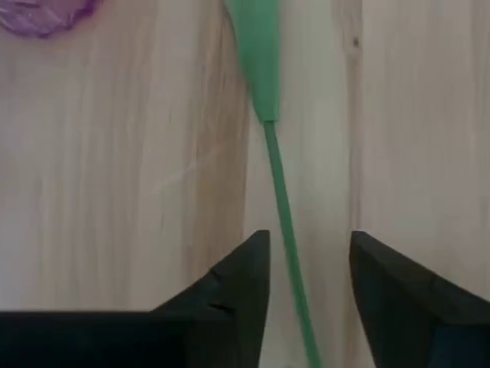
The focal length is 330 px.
Point to a thin green stem, then give the depth in cm.

column 279, row 184, 13.3 centimetres

